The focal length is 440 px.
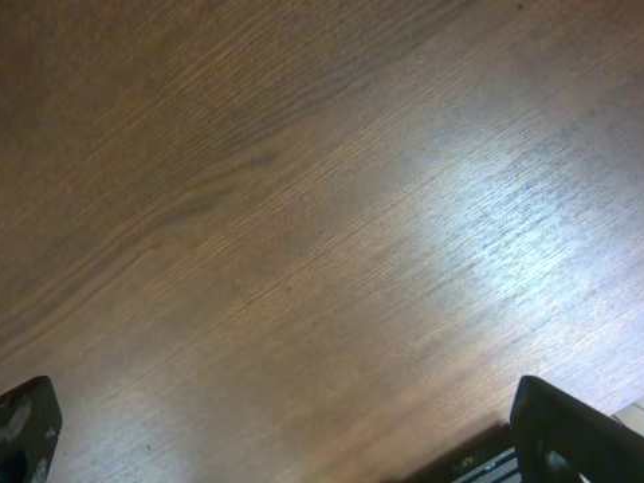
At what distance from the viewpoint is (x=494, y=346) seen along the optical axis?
1.189ft

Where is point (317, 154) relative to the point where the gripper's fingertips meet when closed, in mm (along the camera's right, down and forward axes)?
(4, -90, 183)

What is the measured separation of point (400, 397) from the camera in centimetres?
36.8

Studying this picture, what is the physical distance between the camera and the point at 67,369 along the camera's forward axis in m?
0.306

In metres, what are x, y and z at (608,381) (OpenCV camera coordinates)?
(0.250, 0.123, 0.398)

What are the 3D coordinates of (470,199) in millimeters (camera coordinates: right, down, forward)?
(101, -29, 308)

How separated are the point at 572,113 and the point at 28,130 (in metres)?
0.341

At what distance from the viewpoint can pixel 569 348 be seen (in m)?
0.376

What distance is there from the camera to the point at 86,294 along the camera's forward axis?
0.941 feet

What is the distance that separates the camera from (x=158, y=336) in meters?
0.308

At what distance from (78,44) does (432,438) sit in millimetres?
400

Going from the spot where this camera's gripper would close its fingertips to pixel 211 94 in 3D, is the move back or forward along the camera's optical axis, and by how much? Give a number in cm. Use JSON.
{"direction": "forward", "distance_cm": 15.8}

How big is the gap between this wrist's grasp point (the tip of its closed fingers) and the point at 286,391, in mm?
265

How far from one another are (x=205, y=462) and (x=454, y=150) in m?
0.316

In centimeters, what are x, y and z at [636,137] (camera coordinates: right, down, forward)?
(21.4, -7.1, 31.1)

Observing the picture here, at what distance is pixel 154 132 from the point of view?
10.05 inches

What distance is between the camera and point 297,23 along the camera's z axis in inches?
9.72

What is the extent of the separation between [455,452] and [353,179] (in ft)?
0.916

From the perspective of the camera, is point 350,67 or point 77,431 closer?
point 350,67

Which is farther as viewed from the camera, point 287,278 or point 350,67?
point 287,278

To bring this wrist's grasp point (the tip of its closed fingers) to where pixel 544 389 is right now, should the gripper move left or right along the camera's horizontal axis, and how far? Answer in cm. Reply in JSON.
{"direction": "right", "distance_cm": 5.0}

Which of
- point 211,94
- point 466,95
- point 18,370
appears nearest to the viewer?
point 211,94

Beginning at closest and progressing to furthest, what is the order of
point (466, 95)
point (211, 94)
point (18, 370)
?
point (211, 94) → point (466, 95) → point (18, 370)

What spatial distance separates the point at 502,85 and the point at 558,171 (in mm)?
76

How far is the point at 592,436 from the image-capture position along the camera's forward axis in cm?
7.4

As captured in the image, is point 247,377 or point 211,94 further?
point 247,377

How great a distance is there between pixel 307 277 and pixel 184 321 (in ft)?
0.310
